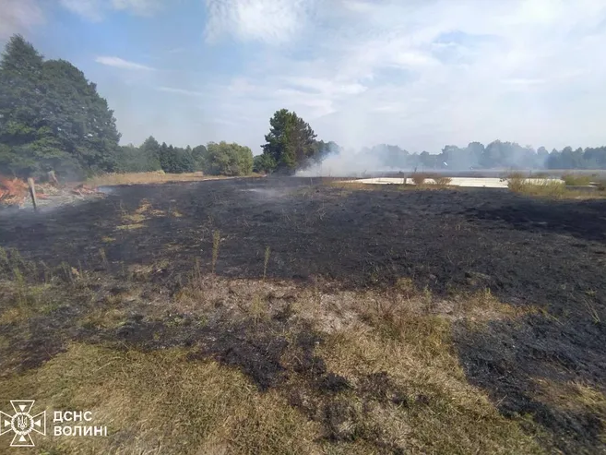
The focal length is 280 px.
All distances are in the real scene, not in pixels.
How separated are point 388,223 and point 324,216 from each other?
2637mm

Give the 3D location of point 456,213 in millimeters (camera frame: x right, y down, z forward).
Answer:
(6435, -586, 11584)

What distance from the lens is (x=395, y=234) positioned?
8338mm

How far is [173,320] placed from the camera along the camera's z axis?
12.6 ft

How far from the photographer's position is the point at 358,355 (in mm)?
3098

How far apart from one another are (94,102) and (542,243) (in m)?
41.8

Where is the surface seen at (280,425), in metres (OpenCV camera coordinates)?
(-0.18, 1.60, 2.23)

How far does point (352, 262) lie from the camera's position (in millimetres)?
6008

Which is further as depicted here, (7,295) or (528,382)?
(7,295)

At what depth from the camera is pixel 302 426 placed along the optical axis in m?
2.23

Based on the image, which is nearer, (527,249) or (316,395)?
(316,395)

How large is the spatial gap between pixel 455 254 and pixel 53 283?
833cm

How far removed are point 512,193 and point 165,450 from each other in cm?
2294

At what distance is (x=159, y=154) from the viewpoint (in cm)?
5381

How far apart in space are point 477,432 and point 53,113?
3655 cm

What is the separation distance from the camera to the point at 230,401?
8.08ft

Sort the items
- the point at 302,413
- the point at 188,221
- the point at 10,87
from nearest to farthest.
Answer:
1. the point at 302,413
2. the point at 188,221
3. the point at 10,87

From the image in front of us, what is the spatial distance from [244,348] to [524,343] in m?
3.40

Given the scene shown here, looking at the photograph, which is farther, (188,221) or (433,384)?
(188,221)

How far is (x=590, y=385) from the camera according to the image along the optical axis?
8.84 feet

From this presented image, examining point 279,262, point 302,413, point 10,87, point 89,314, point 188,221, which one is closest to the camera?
point 302,413

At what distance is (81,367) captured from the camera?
9.51 feet

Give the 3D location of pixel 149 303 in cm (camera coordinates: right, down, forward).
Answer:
(-243, 120, 437)
